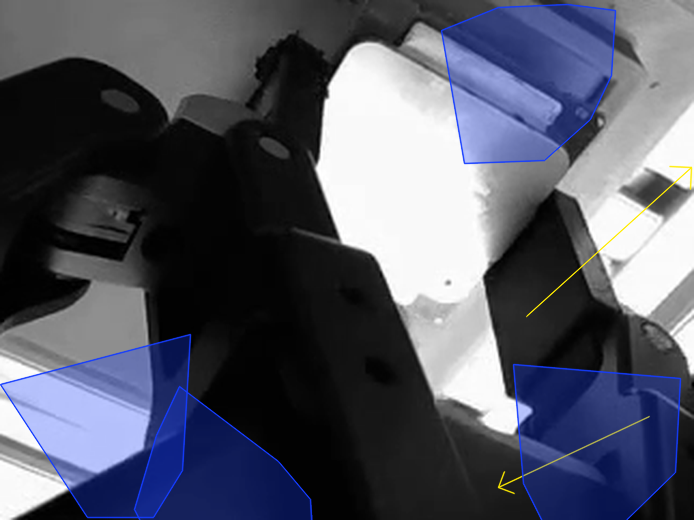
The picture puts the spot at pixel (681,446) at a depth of 0.095 meters.
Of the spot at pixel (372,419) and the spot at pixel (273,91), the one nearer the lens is the spot at pixel (372,419).
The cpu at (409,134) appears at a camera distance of 0.142 meters.
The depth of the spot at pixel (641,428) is 0.097 meters.
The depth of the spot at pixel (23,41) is 0.167 meters.
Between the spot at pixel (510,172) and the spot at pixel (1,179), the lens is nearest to the spot at pixel (1,179).
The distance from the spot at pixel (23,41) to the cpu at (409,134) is 0.082 meters.
